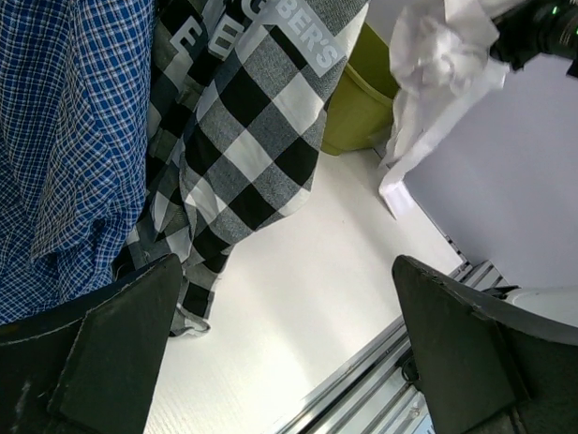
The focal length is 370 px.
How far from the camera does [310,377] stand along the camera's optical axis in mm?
473

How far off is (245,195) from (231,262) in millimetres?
179

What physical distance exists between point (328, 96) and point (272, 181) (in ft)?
0.306

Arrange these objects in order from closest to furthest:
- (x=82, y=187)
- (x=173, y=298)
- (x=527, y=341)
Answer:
(x=527, y=341)
(x=173, y=298)
(x=82, y=187)

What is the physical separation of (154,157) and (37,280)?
0.575ft

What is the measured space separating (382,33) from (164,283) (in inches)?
35.97

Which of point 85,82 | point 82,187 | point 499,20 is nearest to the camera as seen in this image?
point 85,82

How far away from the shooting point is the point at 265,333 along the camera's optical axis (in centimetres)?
47.9

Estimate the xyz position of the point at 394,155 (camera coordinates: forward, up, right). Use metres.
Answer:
(0.664, 0.113, 0.194)

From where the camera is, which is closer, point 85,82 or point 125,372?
point 125,372

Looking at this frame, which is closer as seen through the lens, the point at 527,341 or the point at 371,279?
the point at 527,341

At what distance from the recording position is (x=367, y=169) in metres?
0.806

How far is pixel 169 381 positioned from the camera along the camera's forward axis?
0.396 m

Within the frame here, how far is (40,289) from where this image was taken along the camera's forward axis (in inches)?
14.34

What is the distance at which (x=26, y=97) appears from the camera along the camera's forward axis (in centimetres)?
25.7

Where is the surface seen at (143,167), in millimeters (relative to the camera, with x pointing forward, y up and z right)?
(258, 35, -102)

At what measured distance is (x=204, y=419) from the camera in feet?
1.284

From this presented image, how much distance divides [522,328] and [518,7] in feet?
1.780

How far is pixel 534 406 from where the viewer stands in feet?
0.217

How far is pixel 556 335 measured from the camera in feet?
0.233

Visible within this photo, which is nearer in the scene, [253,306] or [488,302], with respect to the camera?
[488,302]

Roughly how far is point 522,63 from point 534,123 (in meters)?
0.258

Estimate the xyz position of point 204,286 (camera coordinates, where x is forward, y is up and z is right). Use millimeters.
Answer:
(458, -87, -105)
